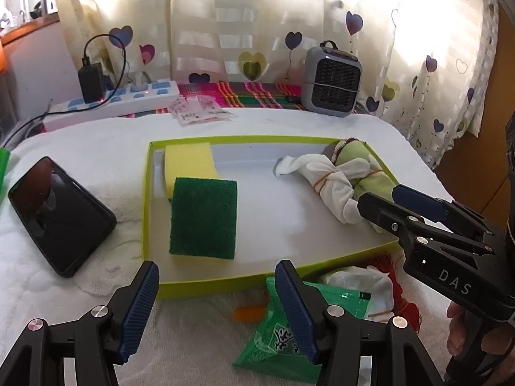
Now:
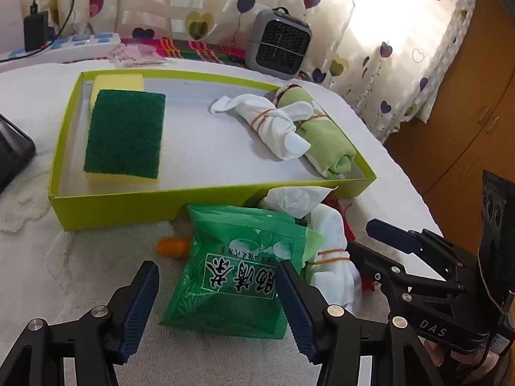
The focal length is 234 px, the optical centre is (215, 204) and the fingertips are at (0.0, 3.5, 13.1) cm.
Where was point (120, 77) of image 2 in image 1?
[189, 148]
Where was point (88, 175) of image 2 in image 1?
[174, 256]
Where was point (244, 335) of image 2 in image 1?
[297, 380]
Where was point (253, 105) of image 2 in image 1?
[314, 169]
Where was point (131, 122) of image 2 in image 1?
[208, 211]
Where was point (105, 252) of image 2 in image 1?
[188, 316]
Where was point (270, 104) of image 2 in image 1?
[329, 165]
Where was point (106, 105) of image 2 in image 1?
[184, 195]
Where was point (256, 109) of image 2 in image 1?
[317, 172]
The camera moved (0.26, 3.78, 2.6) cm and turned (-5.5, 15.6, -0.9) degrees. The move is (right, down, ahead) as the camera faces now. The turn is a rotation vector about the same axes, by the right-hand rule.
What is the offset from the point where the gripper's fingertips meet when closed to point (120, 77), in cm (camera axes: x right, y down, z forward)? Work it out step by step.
In image 1: (189, 148)
Lens distortion: too large to triangulate
Depth ≈ 17.6 cm
Right of the camera ≈ -8.6 cm
Down from the camera ≈ -11.5 cm
Offset = (right, down, depth) − fingertips = (-8.6, -11.5, 17.6) − (0.0, 3.5, 13.1) = (-8.6, -15.0, 4.5) cm
Is that point where the fingertips would close? no
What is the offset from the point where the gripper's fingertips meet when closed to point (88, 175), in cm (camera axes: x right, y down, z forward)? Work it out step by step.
In image 1: (174, 256)
Lens distortion: too large to triangulate
Depth ≈ 12.4 cm
Right of the camera ≈ -7.6 cm
Down from the camera ≈ -1.7 cm
Offset = (right, down, depth) − fingertips = (-7.6, -1.7, 12.4) − (0.0, 3.5, 13.1) = (-7.6, -5.2, -0.7) cm
Is that point where the fingertips would close? no
